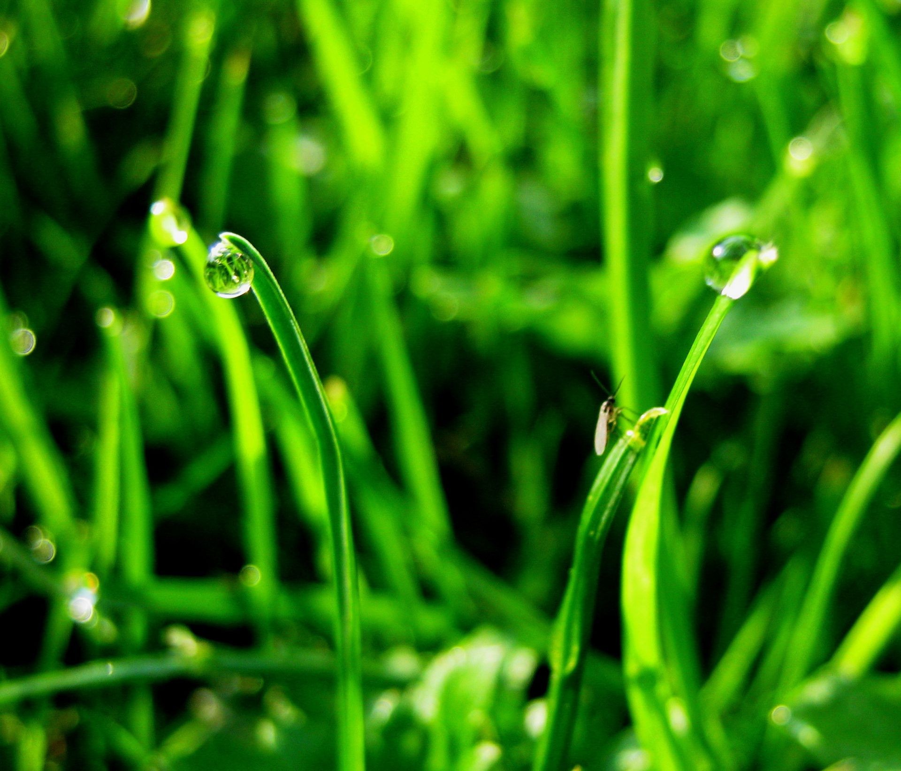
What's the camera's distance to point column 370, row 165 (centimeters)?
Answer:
Around 11.1 cm.
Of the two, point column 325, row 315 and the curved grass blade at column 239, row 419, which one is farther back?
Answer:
Point column 325, row 315.
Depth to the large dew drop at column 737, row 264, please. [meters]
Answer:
Around 0.068 m.
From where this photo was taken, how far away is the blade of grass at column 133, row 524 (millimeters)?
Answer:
Around 88 mm.
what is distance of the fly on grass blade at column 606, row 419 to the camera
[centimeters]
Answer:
Around 6.8 cm.
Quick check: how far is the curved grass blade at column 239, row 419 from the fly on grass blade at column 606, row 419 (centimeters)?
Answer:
Around 2.5 cm.
